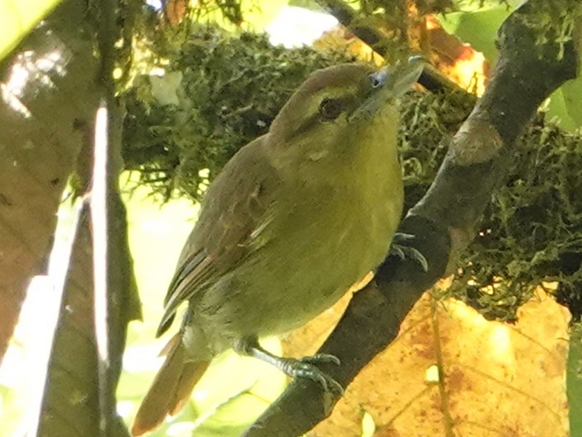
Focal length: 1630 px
Ignore everything else; how wide is the perched bird in mm? -> 56 millimeters
Depth of the perched bird from the viewer in mm? -> 523 millimeters
